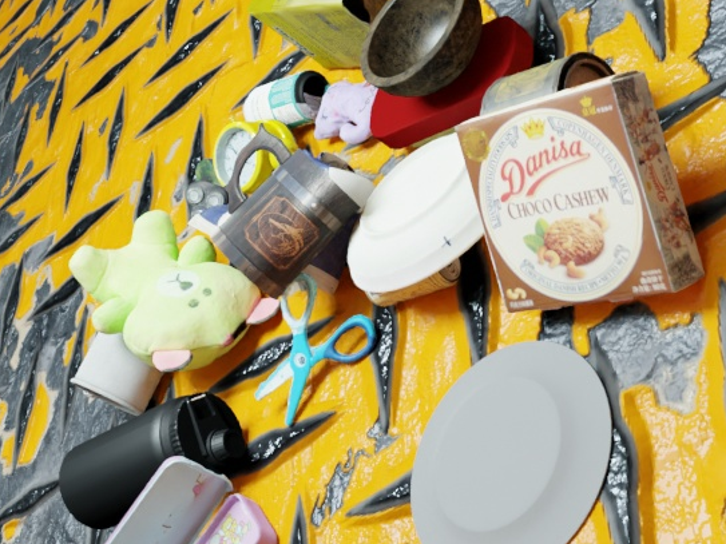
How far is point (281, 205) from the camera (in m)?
1.009
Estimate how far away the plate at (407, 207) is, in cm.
100.9
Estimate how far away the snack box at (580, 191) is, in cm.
84.6
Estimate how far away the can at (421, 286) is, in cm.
101.3
